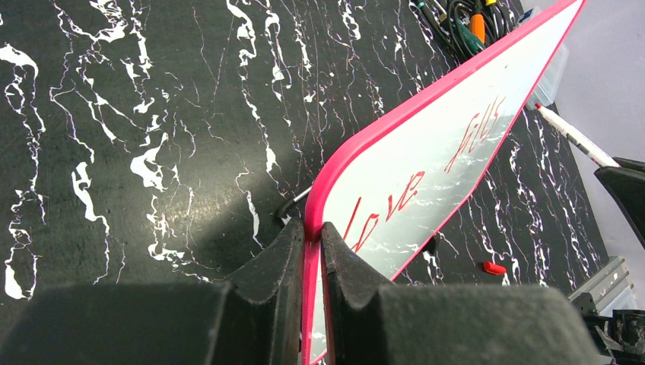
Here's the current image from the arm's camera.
L/R offset to the white marker at x=565, y=128 from the tips?
a) left by 22.0 centimeters
b) right by 22.0 centimeters
b
What is the depth gap between the gripper fingertips and the white marker at x=565, y=128, along the approach direction only?
a) 48.0 centimeters
b) 13.9 centimeters
c) 25.8 centimeters
b
